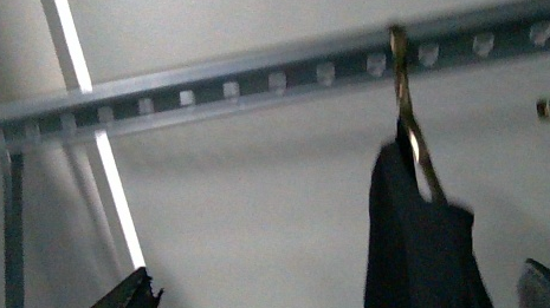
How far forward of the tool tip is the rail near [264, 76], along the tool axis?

0.404 m.

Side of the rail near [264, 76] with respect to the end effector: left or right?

Should be left.

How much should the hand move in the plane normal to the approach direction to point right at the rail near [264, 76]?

Go 0.033 m to the left and 0.094 m down.

